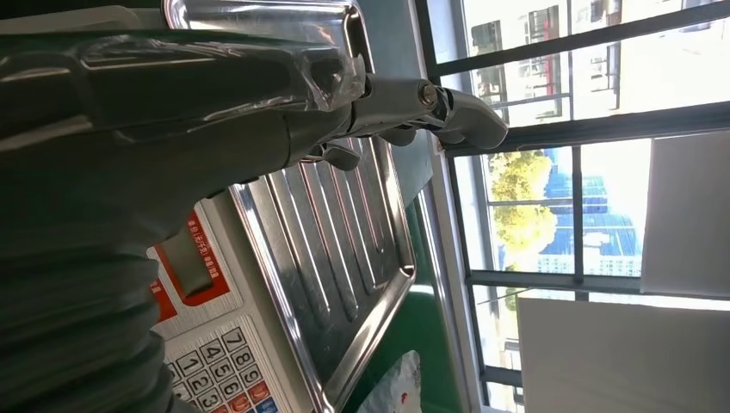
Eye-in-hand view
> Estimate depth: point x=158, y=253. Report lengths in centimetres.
Looks like 21.9 cm.
